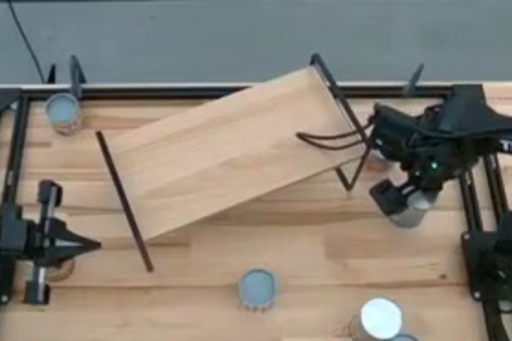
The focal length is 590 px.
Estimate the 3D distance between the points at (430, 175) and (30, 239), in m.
0.60
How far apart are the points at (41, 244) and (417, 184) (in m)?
0.59
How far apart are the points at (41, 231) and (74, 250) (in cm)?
5.6
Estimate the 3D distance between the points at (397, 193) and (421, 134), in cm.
13.8
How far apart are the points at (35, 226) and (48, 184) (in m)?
0.07
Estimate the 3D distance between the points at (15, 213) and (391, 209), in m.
0.56
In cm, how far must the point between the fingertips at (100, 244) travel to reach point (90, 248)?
1.5
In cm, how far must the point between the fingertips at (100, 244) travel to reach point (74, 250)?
3.7
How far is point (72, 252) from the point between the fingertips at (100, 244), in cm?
4.0
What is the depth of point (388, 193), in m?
0.93
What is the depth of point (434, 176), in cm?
88.4
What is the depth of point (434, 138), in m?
0.79
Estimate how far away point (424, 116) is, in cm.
83.5
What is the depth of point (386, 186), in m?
0.94
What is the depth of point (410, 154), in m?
0.90
